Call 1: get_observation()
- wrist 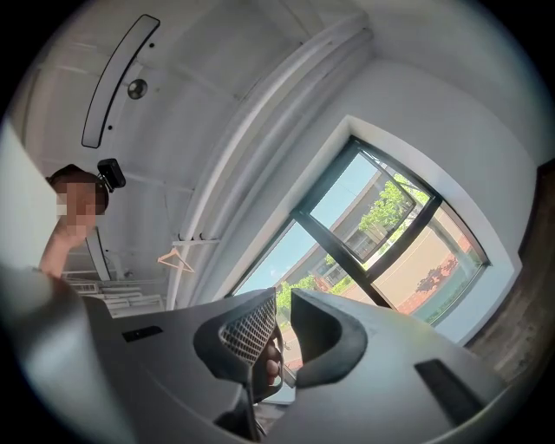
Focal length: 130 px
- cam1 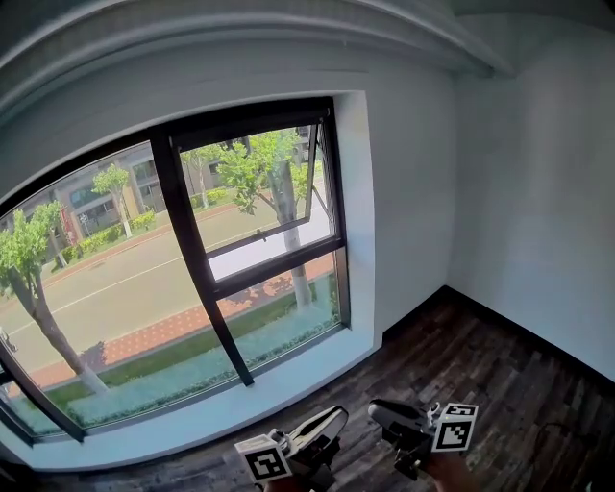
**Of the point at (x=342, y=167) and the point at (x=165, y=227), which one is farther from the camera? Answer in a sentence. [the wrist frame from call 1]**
I'd go with the point at (x=165, y=227).

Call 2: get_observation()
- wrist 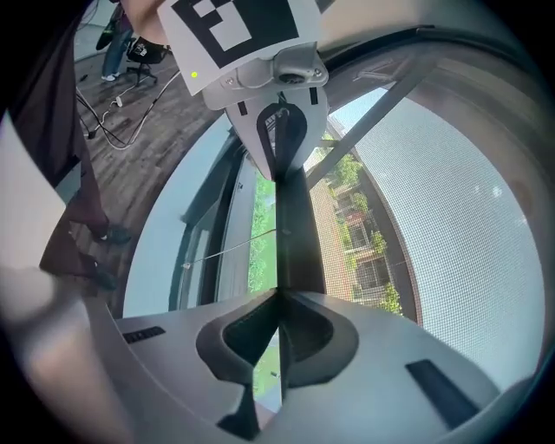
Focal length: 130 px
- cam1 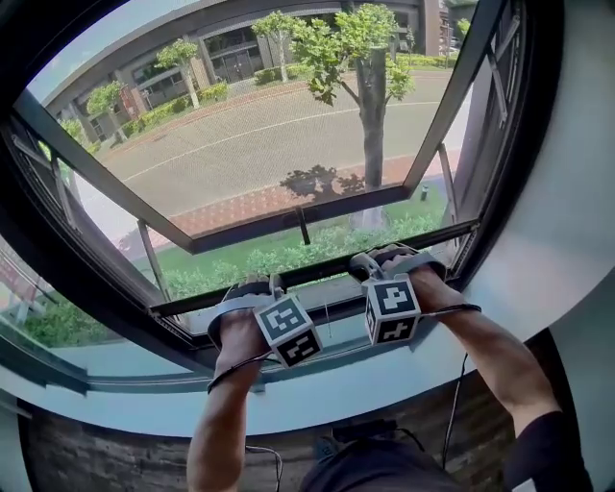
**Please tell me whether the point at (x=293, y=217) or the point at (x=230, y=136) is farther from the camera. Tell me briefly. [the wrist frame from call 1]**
Farther: the point at (x=293, y=217)

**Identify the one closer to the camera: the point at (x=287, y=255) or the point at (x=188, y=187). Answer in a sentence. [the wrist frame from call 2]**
The point at (x=287, y=255) is closest.

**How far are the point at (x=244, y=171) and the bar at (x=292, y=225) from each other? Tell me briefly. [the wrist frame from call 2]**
roughly 0.39 m

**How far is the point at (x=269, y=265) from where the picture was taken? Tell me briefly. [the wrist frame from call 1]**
1.47 m, roughly.

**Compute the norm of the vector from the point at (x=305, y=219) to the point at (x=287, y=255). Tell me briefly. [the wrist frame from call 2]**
Estimated: 0.04 m.

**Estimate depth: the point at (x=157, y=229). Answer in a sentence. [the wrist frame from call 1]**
The depth is 1.78 m.

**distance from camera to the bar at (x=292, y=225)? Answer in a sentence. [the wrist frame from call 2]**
Its depth is about 0.13 m.

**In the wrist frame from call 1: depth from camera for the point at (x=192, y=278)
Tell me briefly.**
About 1.30 m from the camera.

